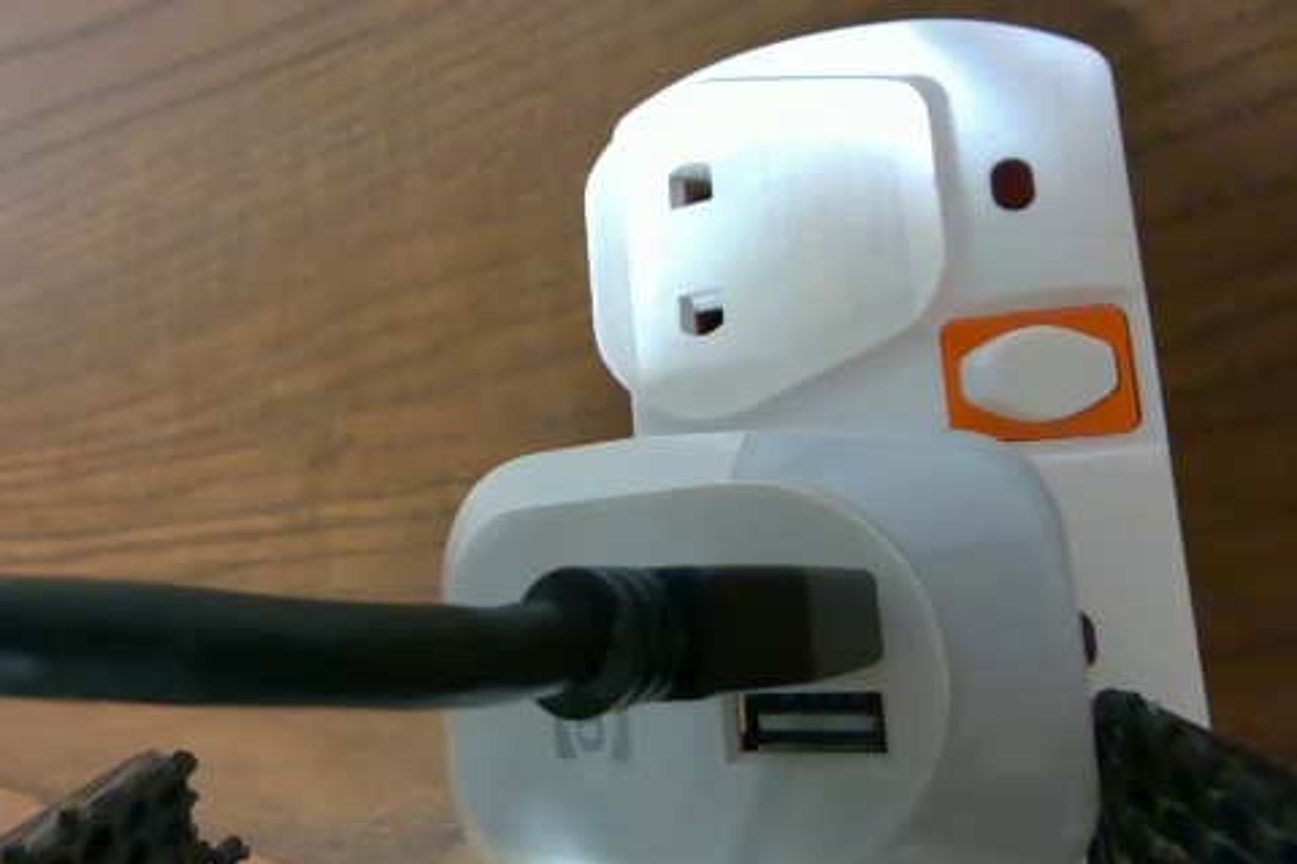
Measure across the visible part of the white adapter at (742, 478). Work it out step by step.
True span ≈ 8.2 cm
Edges: (466, 502), (1165, 443)
Span in pixels = √((1165 - 466)² + (502 - 443)²) = 701 px
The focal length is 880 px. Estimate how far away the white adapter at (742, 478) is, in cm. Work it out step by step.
Depth = focal length · true span / span in pixels = 880 · 8.2 / 701 = 10.3 cm
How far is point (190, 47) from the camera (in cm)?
21.5
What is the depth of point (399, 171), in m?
0.18
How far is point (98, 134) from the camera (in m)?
0.23
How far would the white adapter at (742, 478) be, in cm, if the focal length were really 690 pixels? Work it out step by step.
Depth = focal length · true span / span in pixels = 690 · 8.2 / 701 = 8.1 cm
